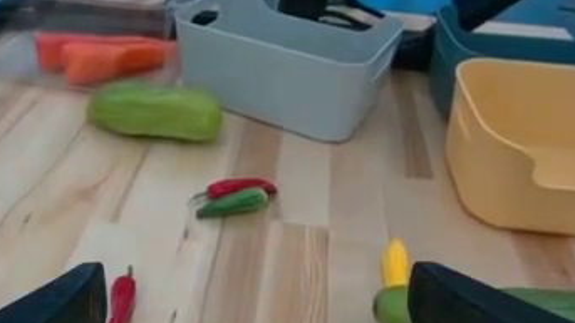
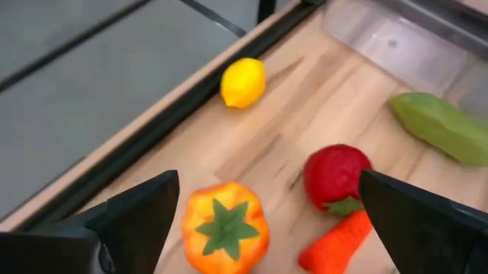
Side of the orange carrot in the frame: right.
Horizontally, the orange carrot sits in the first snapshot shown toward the left.
